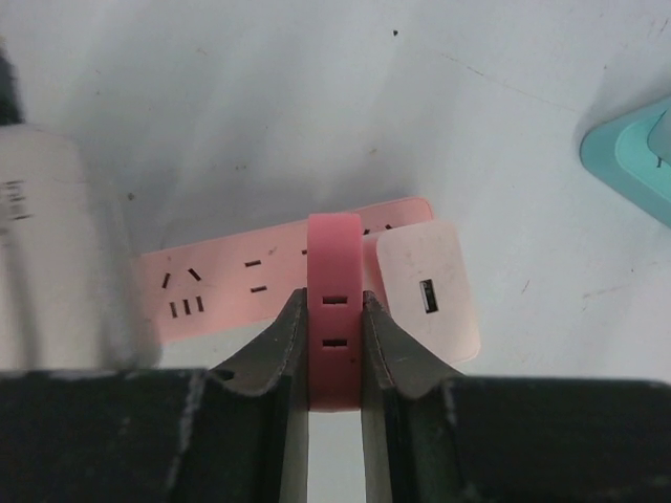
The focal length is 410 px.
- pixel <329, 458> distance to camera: 23.0 cm
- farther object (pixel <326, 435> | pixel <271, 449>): pixel <326, 435>
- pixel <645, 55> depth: 24.3 cm
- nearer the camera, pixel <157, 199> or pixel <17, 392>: pixel <17, 392>
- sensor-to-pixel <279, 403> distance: 6.8 cm
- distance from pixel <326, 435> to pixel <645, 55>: 29.2 cm
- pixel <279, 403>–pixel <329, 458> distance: 18.6 cm
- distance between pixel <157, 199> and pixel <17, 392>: 20.2 cm
